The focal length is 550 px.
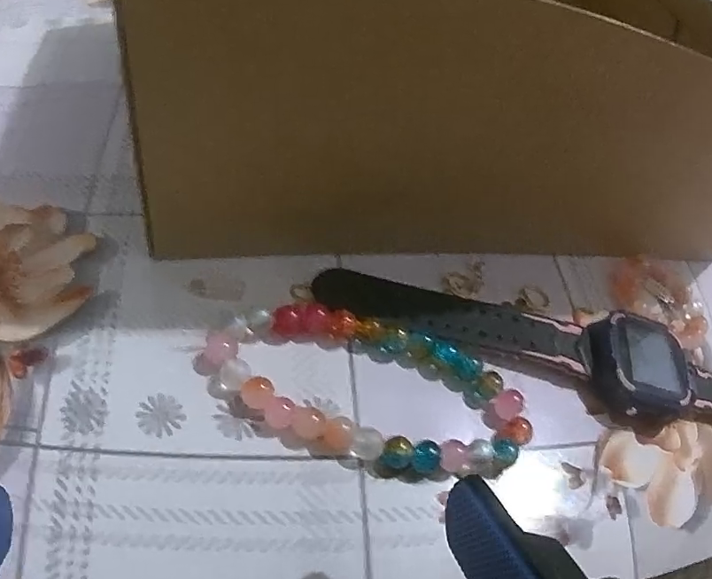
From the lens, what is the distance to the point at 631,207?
0.717 ft

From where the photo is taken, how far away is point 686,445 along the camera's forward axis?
0.192m

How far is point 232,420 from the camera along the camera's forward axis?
0.527ft

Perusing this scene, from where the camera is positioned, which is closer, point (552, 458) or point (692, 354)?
point (552, 458)

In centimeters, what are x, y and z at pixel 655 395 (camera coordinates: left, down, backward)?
(-11.9, 3.7, -18.5)

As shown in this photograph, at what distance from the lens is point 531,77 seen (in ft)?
0.519

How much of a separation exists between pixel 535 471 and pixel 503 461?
1.4cm

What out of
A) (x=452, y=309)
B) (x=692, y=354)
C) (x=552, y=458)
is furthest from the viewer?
(x=692, y=354)

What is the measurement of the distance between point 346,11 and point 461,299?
0.368ft

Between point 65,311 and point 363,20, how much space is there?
136mm

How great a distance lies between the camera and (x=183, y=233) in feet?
0.598

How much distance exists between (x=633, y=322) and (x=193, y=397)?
17.3 centimetres

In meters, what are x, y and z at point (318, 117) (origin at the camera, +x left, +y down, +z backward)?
(0.010, -0.052, -0.160)

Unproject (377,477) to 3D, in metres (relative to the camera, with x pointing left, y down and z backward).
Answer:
(-0.008, 0.057, -0.160)

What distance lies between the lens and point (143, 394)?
0.159m

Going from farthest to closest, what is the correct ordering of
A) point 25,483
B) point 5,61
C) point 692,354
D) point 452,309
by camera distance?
point 5,61 > point 692,354 > point 452,309 > point 25,483

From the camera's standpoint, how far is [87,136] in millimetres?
224

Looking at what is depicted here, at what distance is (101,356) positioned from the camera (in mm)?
163

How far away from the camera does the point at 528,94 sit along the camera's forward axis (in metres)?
0.164

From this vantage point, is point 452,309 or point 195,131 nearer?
point 195,131

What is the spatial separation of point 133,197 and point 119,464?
0.113 m

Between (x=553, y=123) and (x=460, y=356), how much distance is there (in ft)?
0.285

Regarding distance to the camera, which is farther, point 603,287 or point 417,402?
point 603,287
